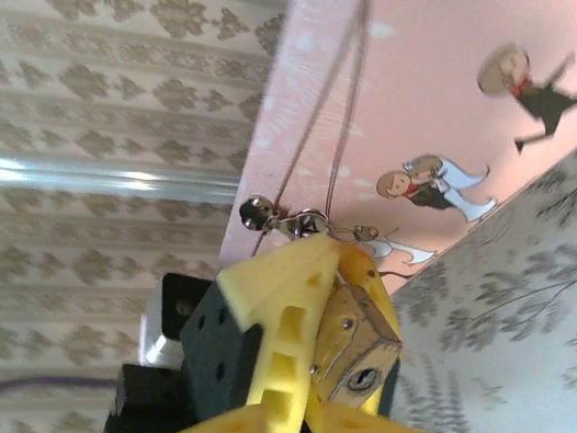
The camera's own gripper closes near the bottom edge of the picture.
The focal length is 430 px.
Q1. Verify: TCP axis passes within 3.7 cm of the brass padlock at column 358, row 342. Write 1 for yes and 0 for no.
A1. 1

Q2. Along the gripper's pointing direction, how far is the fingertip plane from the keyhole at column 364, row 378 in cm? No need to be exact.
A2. 2

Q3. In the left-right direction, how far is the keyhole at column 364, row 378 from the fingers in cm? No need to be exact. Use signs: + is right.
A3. +2

